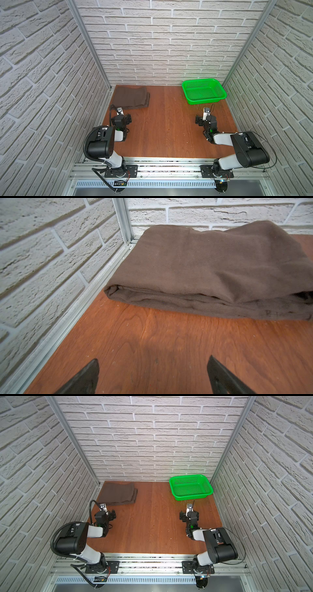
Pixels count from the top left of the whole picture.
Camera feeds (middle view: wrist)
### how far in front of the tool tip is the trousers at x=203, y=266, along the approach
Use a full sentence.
Only counting the approach direction, the trousers at x=203, y=266 is forward of the fingertip plane by 6.5 inches.

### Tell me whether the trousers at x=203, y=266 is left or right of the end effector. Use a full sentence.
Relative to the end effector, the trousers at x=203, y=266 falls on the right.

